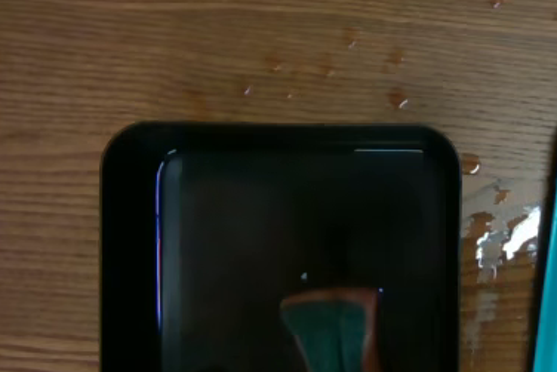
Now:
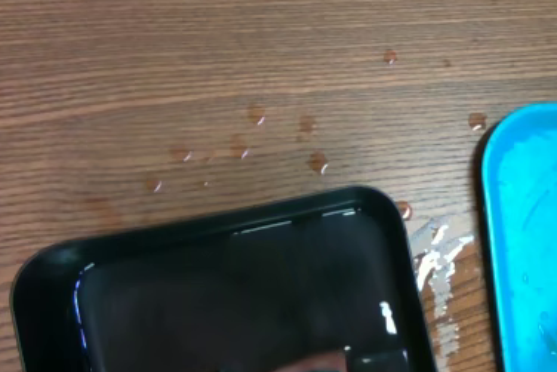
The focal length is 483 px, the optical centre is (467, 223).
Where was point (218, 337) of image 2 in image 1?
[269, 244]
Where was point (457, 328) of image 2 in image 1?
[497, 298]
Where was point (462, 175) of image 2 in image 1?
[544, 141]
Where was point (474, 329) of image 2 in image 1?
[515, 305]
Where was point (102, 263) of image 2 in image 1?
[184, 151]
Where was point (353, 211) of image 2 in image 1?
[417, 152]
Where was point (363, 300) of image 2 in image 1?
[410, 245]
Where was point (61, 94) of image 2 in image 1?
out of view
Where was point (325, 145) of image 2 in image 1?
[408, 81]
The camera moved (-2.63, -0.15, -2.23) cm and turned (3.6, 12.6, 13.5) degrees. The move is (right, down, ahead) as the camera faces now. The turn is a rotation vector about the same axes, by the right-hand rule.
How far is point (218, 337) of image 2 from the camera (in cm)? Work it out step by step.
In image 1: (269, 244)
Lens distortion: small
Without the rotation = (269, 244) rotated by (-3.6, -12.6, -13.5) degrees = (145, 345)
Shift in x = 145 − 218 = -73 px
Pixels from centre = 145 − 467 = -322 px
Depth = (focal length × move right − pixels from centre × move ahead) ÷ shift = (483 × (-2.63) − (-322) × (-2.23)) ÷ (-73) = (-1270.29 − 718.06) ÷ (-73) = -1988.35 ÷ (-73) = 27.2 cm
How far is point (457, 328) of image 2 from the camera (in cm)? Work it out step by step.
In image 1: (497, 298)
Lens distortion: small
Without the rotation = (497, 298) rotated by (-3.6, -12.6, -13.5) degrees = (412, 333)
Shift in x = 412 − 457 = -45 px
Pixels from centre = 412 − 467 = -55 px
Depth = (focal length × move right − pixels from centre × move ahead) ÷ shift = (483 × (-2.63) − (-55) × (-2.23)) ÷ (-45) = (-1270.29 − 122.65) ÷ (-45) = -1392.94 ÷ (-45) = 31.0 cm
